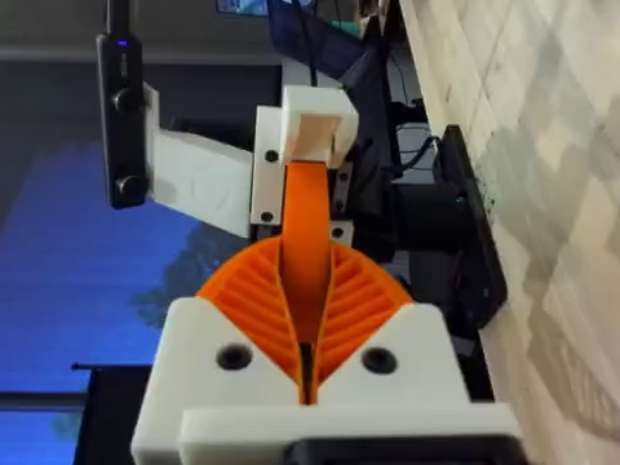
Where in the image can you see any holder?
(x=306, y=129)
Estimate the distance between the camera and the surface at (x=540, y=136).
13.2 in
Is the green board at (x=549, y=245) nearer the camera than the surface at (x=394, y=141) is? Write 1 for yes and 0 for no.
I don't see any green board in this image.
